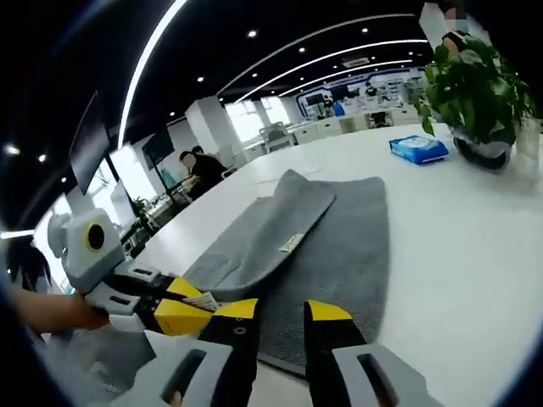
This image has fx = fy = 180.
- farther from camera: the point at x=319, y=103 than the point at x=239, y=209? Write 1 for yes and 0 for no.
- 1
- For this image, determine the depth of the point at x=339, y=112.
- about 268.5 cm
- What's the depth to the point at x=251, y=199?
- about 54.4 cm
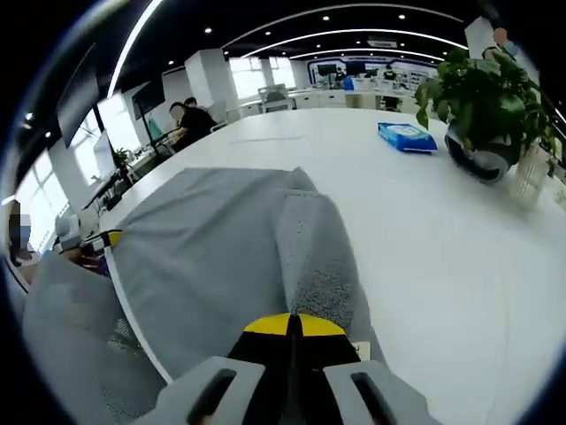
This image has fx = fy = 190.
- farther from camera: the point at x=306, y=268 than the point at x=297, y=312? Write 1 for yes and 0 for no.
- 1
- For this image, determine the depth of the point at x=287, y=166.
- about 36.9 cm
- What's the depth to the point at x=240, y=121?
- about 109.6 cm
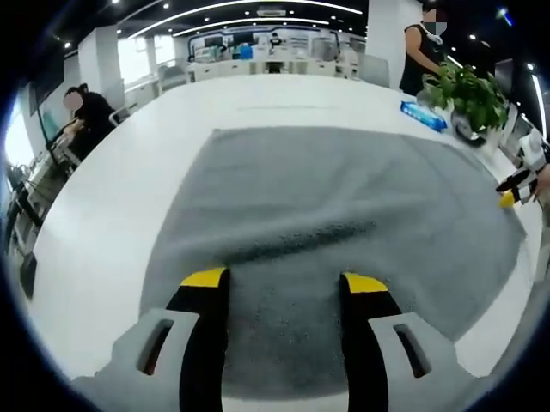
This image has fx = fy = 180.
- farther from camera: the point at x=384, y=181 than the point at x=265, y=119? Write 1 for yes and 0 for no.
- 0
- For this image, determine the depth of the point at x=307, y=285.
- about 11.1 cm
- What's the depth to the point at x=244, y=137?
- about 26.0 cm
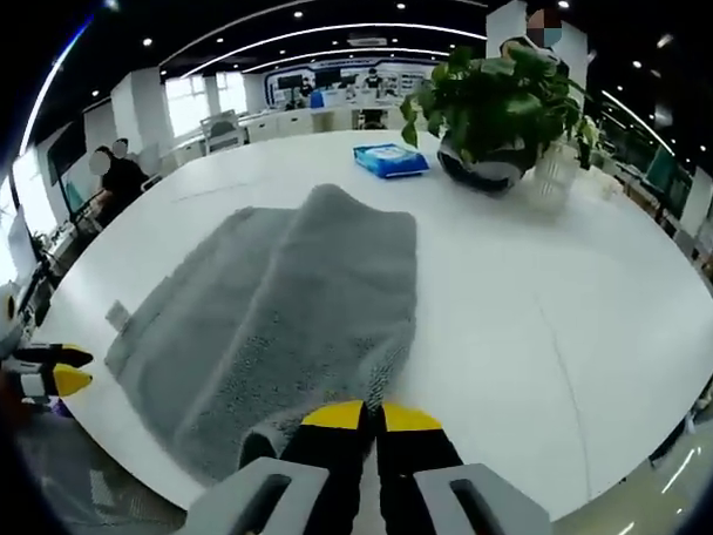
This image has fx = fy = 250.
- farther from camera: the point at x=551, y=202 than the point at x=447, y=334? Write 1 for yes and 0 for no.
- 1
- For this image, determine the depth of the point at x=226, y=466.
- about 11.0 cm
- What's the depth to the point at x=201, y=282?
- about 26.5 cm
